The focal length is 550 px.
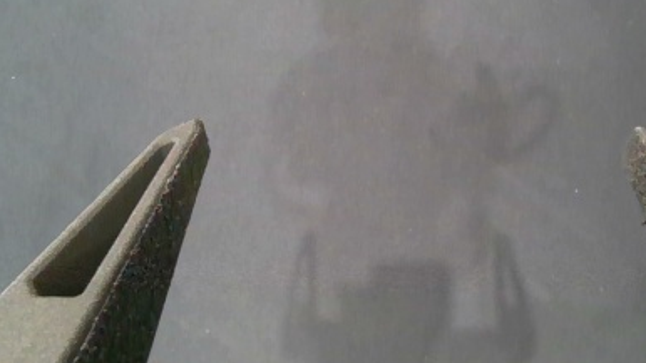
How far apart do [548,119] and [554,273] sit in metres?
0.086

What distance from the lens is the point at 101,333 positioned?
0.078 meters

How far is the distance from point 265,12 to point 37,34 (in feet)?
0.461

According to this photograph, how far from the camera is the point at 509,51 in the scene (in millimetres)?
305

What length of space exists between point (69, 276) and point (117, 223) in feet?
0.040

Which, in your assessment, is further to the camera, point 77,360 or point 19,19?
point 19,19

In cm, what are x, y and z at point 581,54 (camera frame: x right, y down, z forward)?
(15.0, -7.4, 30.0)

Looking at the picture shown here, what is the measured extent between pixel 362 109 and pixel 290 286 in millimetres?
108

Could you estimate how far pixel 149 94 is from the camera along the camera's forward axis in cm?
32.9

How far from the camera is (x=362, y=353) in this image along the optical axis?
0.974ft

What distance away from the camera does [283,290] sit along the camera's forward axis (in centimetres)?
30.7

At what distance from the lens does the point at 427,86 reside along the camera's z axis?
1.014 feet

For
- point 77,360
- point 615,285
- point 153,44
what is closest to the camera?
point 77,360

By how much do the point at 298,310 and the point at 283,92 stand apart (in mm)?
124

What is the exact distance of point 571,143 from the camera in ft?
0.967

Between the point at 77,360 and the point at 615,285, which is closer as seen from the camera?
the point at 77,360

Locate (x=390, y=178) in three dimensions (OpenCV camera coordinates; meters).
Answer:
(0.039, -0.002, 0.306)

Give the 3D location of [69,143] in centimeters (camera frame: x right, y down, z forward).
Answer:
(-14.8, -2.3, 33.2)

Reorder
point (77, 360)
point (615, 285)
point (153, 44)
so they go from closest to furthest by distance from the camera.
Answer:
1. point (77, 360)
2. point (615, 285)
3. point (153, 44)

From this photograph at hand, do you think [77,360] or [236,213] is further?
[236,213]

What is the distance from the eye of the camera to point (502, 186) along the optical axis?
29.7cm

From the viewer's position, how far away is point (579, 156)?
11.55 inches

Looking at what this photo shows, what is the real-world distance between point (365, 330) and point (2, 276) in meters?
0.208
